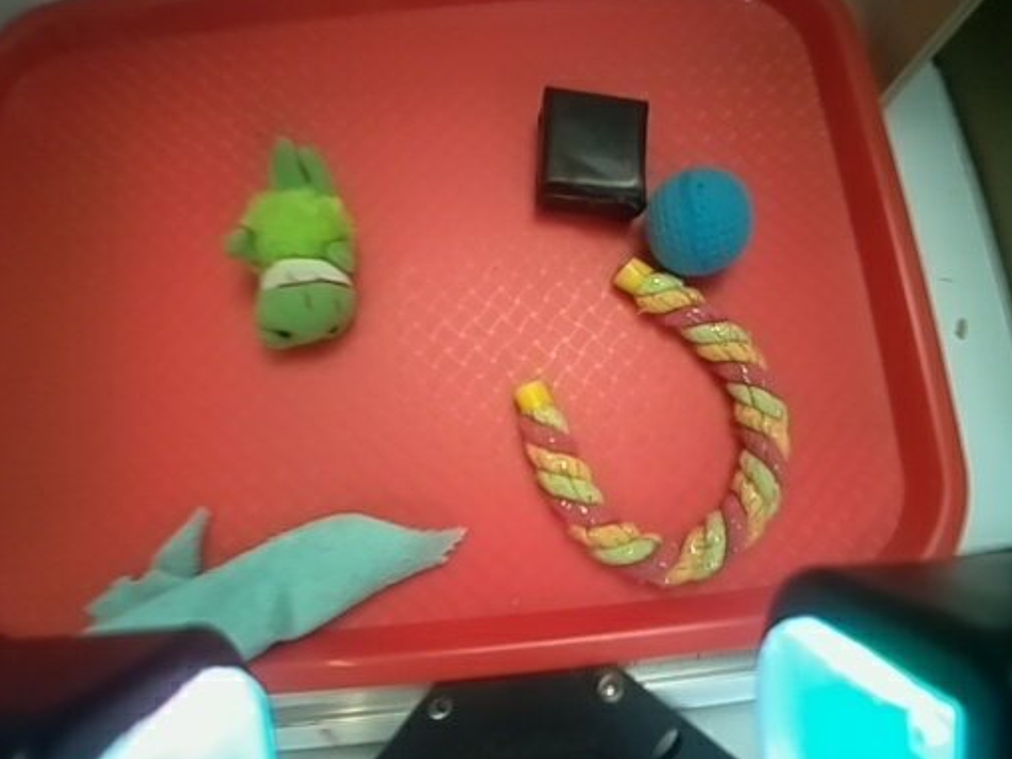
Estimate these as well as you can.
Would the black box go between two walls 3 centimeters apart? nope
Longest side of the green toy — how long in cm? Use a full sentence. Judging from the image, the green toy is about 6.6 centimeters long.
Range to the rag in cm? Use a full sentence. From the viewpoint of this photo, the rag is 23.3 centimeters away.
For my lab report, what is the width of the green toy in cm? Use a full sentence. The breadth of the green toy is about 4.3 centimeters.
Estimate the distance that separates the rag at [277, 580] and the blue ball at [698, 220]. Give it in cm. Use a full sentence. The estimated distance from the blue ball to the rag is 20.2 centimeters.
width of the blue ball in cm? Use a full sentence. The blue ball measures 4.0 centimeters across.
